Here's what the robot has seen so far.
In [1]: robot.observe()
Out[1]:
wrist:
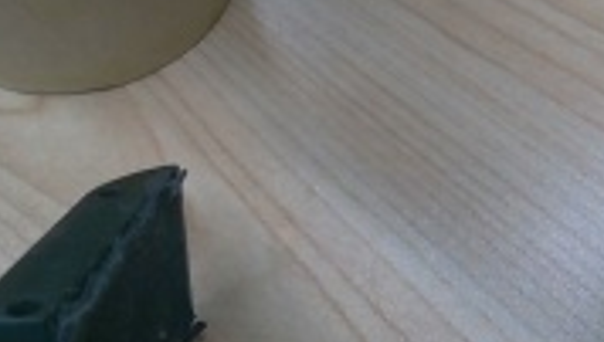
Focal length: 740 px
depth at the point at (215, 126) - 0.121 meters
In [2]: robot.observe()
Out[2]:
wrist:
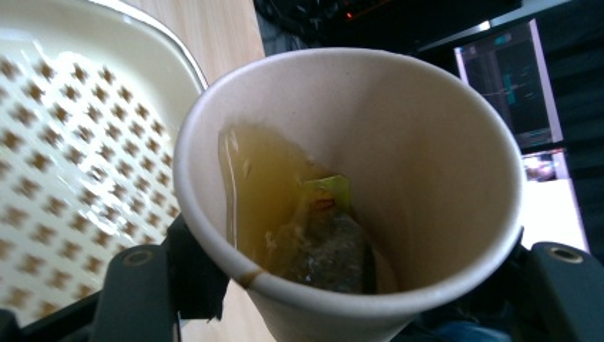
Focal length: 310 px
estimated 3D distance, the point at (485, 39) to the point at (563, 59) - 0.395 meters
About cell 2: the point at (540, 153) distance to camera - 1.504 meters
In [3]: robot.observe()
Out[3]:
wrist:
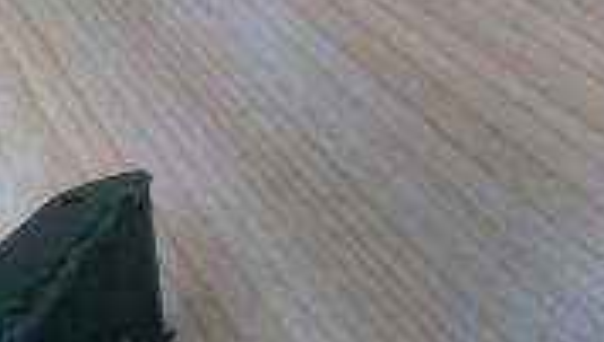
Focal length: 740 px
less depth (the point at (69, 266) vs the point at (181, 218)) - the point at (69, 266)
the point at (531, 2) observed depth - 0.124 meters
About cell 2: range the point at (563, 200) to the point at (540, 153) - 0.251 meters
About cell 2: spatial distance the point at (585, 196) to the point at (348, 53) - 2.047 meters
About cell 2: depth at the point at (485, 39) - 1.534 meters
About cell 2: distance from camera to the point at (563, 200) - 1.490 meters
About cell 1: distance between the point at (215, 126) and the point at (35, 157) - 0.029 meters
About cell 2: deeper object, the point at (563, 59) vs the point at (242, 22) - the point at (563, 59)
